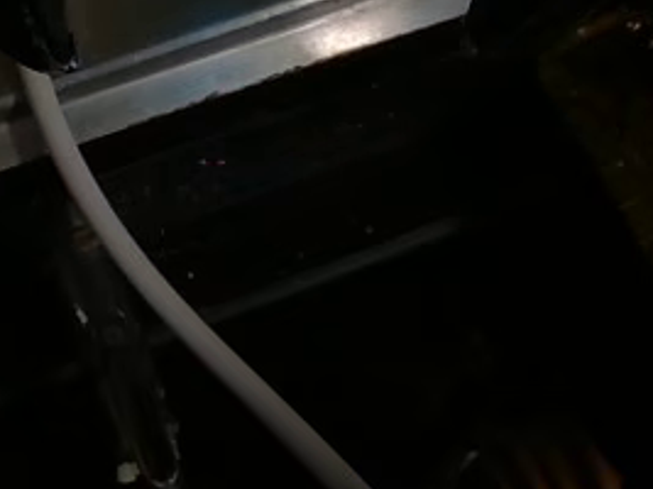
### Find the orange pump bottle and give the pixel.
I'd need a view that shows the orange pump bottle, and this one doesn't.

### Range to the white hose near <236, 377>, in centimetres?
Estimated at 34.3 cm.

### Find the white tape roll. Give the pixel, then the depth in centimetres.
The camera can't see the white tape roll from here.

